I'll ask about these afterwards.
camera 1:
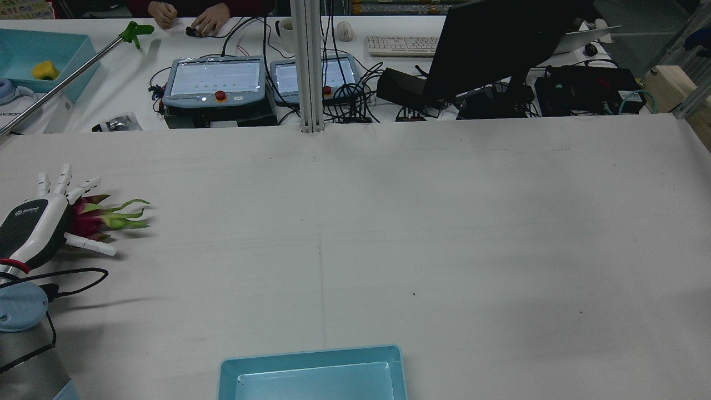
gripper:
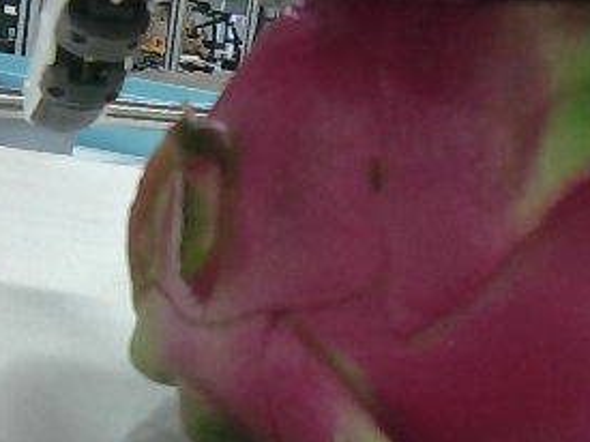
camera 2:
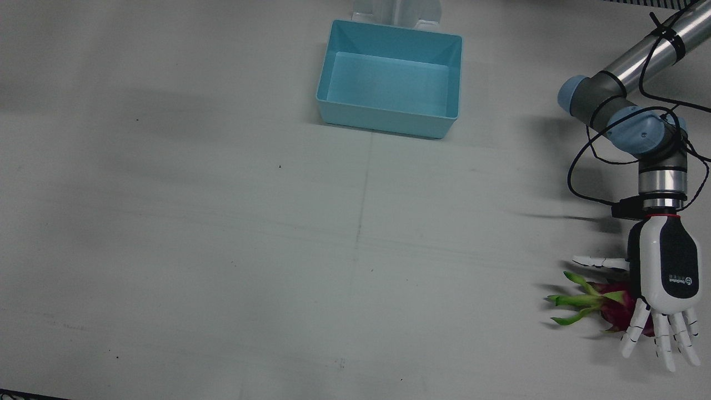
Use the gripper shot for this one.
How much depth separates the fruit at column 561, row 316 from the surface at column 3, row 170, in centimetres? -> 33.4
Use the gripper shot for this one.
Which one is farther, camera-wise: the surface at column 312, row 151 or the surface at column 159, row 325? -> surface at column 159, row 325
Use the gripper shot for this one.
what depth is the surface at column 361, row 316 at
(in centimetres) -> 13.5
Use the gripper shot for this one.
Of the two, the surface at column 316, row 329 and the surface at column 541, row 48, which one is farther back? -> surface at column 316, row 329
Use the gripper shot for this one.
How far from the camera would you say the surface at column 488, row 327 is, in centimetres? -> 12.7
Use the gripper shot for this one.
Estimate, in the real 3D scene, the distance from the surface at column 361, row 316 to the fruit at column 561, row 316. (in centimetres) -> 2.7
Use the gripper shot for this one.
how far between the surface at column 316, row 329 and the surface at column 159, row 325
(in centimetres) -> 3.2
